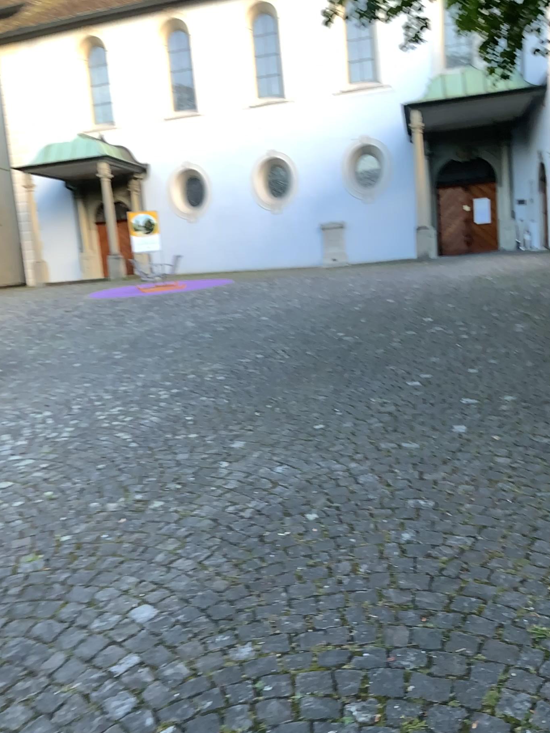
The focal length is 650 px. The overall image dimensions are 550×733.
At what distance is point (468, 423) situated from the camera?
13.0 ft

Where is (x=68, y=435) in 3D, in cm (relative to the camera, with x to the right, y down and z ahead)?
(-147, 49, 462)

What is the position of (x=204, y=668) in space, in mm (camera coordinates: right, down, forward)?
(-214, 918, 1990)

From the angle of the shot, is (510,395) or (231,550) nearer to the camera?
(231,550)

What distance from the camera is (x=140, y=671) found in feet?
6.60

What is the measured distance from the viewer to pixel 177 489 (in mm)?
3413

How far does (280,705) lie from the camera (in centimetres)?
181

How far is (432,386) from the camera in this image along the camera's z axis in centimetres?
488

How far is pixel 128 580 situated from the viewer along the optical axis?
2.55 m

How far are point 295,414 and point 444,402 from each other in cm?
102

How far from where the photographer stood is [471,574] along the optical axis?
7.64ft

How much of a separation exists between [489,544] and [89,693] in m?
1.52

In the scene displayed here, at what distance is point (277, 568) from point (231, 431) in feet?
6.09

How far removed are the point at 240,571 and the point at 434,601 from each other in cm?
74

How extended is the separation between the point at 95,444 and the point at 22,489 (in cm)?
75

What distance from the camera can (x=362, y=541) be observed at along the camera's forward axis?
2.65 metres

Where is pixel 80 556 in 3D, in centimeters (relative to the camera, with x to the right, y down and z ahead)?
(-83, 81, 279)

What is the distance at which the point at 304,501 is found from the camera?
10.1 ft

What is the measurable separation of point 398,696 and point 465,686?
7.3 inches
